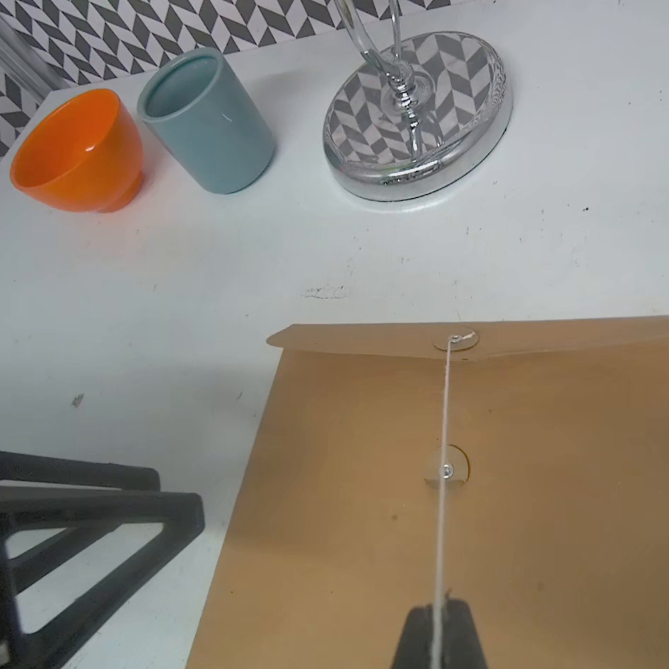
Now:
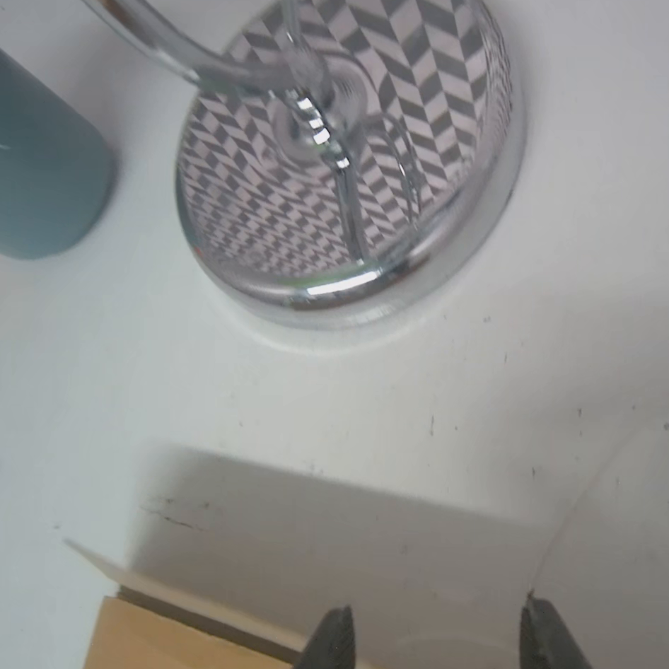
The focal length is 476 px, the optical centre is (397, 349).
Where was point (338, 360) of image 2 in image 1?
[414, 213]
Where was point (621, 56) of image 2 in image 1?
[559, 70]
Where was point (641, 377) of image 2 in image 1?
[571, 194]
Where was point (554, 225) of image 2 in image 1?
[527, 141]
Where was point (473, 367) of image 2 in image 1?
[487, 204]
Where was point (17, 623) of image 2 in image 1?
[225, 362]
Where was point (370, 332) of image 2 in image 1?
[431, 198]
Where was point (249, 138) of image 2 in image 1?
[363, 114]
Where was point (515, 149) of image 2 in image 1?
[505, 109]
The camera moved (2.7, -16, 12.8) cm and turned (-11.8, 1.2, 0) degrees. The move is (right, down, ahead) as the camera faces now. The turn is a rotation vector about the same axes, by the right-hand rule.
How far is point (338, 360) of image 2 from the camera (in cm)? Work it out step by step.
Match in image 1: (414, 213)
Lens distortion: small, but non-square pixels can throw off triangulation
Depth ≈ 18.1 cm
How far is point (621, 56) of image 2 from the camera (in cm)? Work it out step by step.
Match in image 1: (559, 70)
Lens distortion: small, but non-square pixels can throw off triangulation
Depth ≈ 18.5 cm
